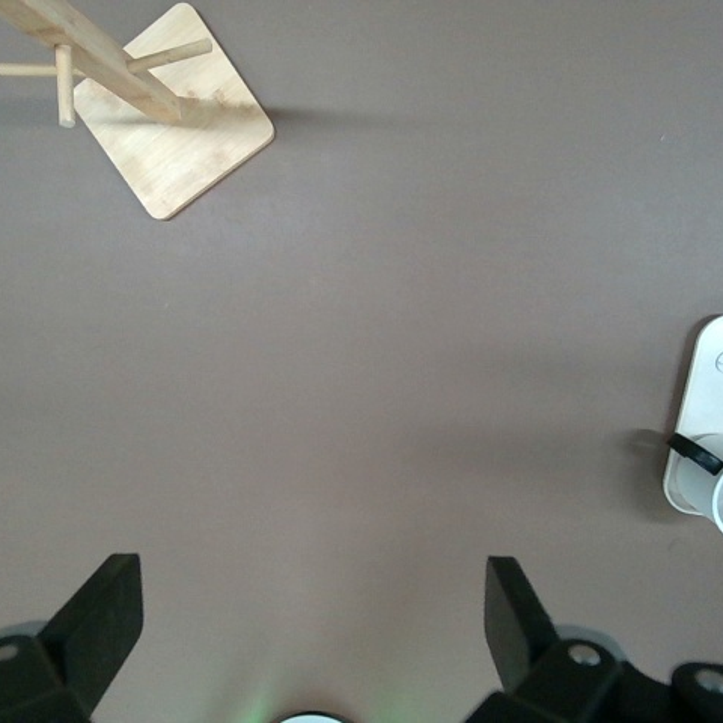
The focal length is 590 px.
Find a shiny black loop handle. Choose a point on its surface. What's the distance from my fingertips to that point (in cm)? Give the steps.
Where the fingertips would meet: pixel (313, 588), depth: about 16.4 cm
Shiny black loop handle: pixel (681, 445), depth: about 58.8 cm
Forward = object depth - fingertip depth = 58.8 - 16.4 = 42.4 cm
Right of the fingertips: about 34.7 cm
Down from the fingertips: about 1.6 cm
Straight-line distance = sqrt(forward^2 + right^2 + down^2) = sqrt(42.4^2 + 34.7^2 + 1.6^2) = 54.8 cm
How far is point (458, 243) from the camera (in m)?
0.611
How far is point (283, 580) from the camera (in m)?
0.680
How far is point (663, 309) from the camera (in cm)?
61.1
